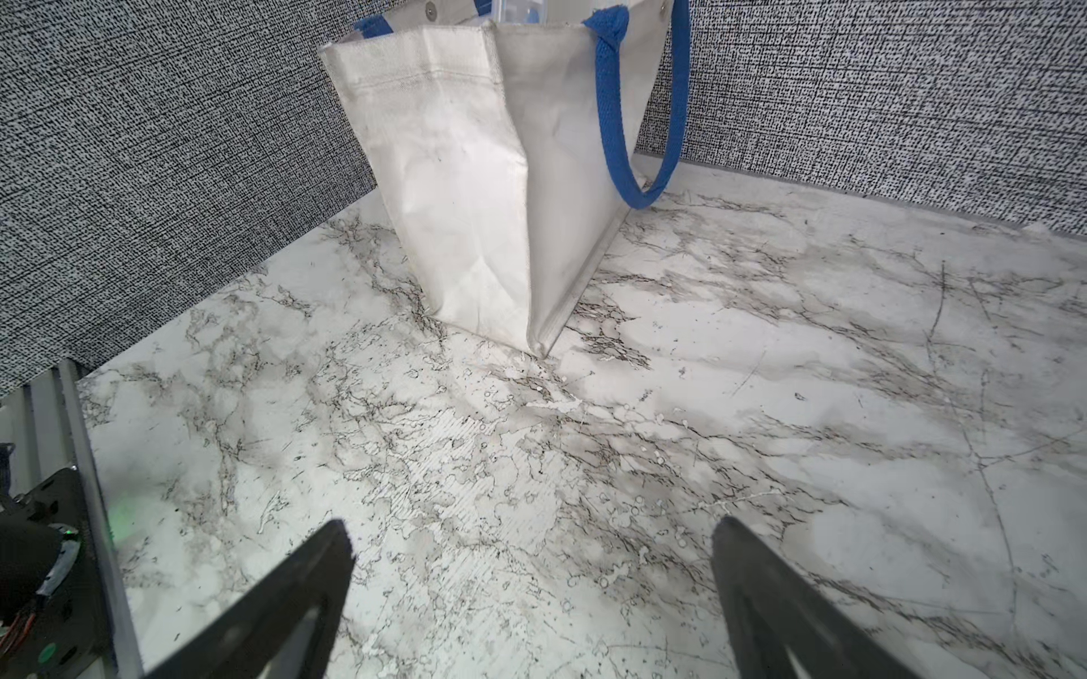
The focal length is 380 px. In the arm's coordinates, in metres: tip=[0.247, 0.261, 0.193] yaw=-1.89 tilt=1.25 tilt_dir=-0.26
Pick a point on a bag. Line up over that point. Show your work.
Bag: pixel (470, 176)
Spot straight below the gripper: (583, 654)
Error right in the picture ≈ -0.052 m
Error up in the picture ≈ 0.252 m
Picture right, in the arm's axes = (cos(yaw), sin(yaw)) = (cos(-1.89), sin(-1.89)) = (-0.314, -0.949)
Picture up, in the arm's axes = (-sin(yaw), cos(yaw)) = (0.949, -0.314)
Move = error right × picture right + error up × picture up = -0.052 × (-0.314, -0.949) + 0.252 × (0.949, -0.314) = (0.255, -0.030) m
Goal = tip + move = (0.247, 0.261) + (0.255, -0.030) = (0.502, 0.231) m
Distance to move = √(0.255² + (-0.030)²) = 0.257 m
Lined up before moving (within 0.02 m)? 0.257 ≥ 0.02, so no
